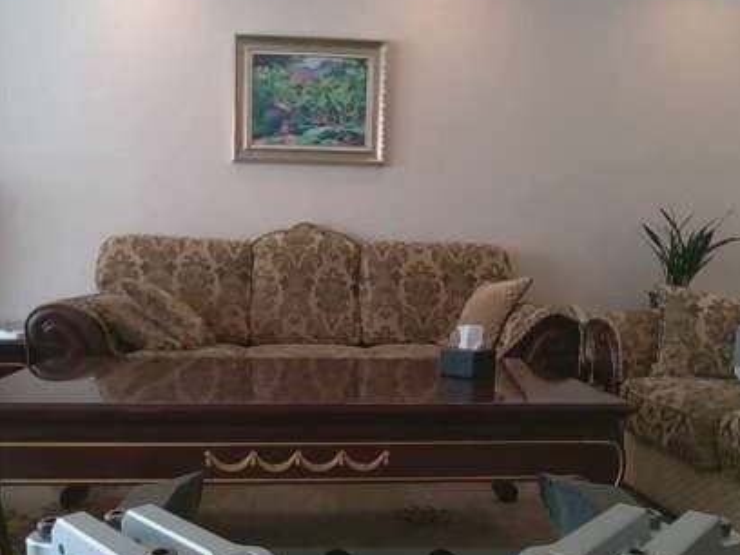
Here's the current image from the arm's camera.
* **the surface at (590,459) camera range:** 1.81 m.
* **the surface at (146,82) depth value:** 3.65 m.
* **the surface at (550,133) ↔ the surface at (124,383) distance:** 2.81 m.
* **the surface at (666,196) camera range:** 4.01 m.
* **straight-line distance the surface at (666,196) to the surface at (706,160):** 0.30 m.
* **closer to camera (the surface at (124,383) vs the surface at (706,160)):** The surface at (124,383).
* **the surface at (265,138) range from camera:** 3.73 m.
